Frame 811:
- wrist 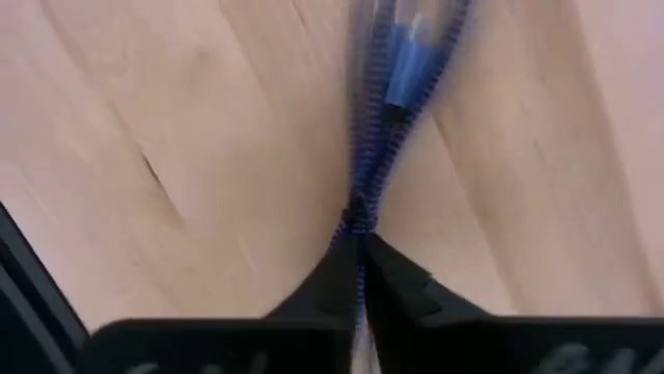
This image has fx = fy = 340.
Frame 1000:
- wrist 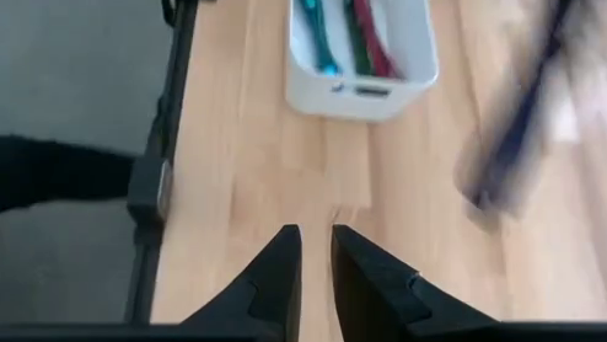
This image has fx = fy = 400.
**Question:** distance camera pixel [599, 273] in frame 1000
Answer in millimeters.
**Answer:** It's about 429 mm away.

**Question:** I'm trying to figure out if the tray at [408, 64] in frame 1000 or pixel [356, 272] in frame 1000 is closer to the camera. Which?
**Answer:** Pixel [356, 272] in frame 1000 is closest.

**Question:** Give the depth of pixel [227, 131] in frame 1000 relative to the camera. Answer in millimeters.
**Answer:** Maybe 395 mm.

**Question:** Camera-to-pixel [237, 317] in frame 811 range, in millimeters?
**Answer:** Maybe 125 mm.

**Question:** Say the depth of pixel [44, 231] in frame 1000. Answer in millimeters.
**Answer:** 1041 mm, roughly.

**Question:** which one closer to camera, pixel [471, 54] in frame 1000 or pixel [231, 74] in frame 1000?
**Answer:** Pixel [231, 74] in frame 1000 is in front.

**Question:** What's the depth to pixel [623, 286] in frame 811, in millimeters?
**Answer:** Around 113 mm.

